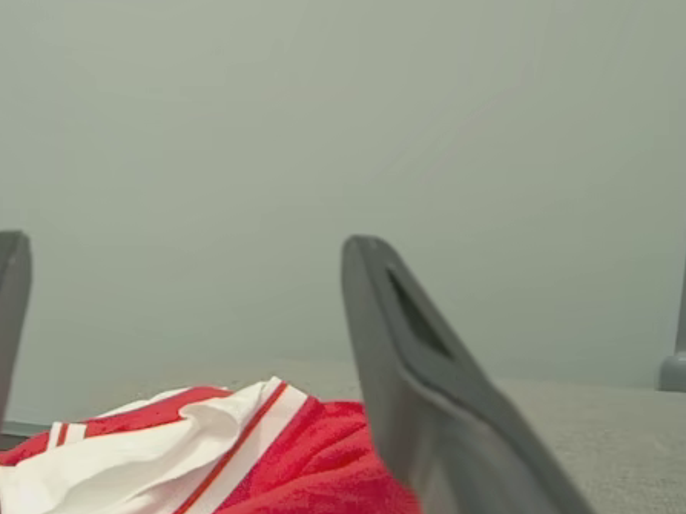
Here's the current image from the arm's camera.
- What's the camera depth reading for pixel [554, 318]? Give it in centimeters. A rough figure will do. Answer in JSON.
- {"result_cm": 83}
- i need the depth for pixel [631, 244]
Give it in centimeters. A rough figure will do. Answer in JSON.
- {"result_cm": 79}
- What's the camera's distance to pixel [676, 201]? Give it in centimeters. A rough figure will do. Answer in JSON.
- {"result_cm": 77}
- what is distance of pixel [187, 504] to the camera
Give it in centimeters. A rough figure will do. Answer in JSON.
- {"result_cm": 31}
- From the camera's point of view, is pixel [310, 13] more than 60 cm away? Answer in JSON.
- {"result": true}
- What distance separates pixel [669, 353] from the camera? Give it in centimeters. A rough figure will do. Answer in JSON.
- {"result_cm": 83}
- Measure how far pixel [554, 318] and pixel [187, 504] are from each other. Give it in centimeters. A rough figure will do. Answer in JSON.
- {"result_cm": 59}
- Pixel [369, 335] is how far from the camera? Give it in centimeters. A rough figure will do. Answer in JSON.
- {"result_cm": 10}
